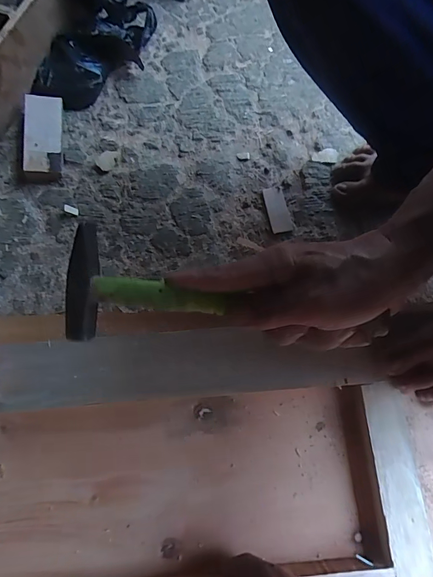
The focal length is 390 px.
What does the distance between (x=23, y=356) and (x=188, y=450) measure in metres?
0.200

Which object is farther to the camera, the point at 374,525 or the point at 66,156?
the point at 66,156

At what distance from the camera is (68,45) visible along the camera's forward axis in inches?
22.92

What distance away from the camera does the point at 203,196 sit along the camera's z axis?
571 millimetres

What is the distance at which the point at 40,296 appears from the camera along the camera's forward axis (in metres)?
0.522

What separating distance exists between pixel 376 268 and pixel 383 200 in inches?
13.86

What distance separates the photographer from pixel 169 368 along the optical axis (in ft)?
1.341

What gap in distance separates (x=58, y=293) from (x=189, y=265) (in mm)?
181

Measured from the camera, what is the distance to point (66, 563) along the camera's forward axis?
381 mm

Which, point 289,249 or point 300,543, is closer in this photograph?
point 289,249

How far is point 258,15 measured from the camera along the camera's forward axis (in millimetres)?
674

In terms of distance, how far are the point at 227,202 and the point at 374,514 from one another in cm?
42.4

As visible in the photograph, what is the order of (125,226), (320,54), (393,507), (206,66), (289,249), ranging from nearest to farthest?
(289,249), (393,507), (320,54), (125,226), (206,66)

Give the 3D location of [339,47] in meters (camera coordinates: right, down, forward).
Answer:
(0.130, -0.256, 0.411)

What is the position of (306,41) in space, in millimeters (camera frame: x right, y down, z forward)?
(93, -256, 402)

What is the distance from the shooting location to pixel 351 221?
0.560 metres

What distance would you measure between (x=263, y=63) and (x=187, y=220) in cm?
30.9

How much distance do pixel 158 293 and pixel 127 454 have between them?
21.3 cm

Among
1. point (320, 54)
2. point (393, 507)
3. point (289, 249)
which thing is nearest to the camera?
point (289, 249)

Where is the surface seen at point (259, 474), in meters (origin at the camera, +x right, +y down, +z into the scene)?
(0.045, 0.195, 0.406)

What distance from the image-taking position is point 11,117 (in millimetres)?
588

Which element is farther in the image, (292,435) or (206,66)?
(206,66)

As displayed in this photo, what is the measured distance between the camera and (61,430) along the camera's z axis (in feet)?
1.358
